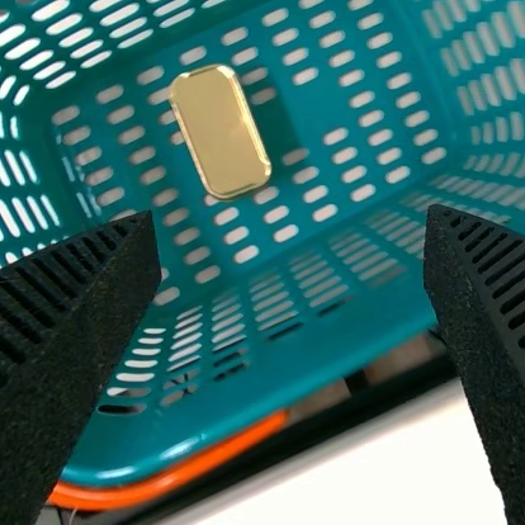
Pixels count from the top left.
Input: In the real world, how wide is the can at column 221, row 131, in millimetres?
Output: 51mm
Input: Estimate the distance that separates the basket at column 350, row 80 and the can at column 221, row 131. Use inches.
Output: 5.0in
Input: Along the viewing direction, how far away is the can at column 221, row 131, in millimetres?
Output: 359mm
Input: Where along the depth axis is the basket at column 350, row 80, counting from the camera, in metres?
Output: 0.420m
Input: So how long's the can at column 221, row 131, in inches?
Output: 3.7in
